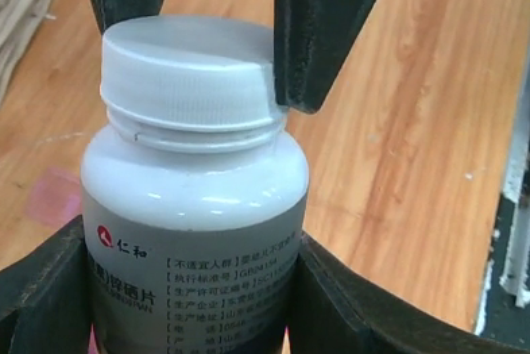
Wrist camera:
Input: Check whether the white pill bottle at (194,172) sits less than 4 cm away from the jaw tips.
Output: nope
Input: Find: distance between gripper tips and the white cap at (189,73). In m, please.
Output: about 0.070 m
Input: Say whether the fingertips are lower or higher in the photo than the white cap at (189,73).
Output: lower
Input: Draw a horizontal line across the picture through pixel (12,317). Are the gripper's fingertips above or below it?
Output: above
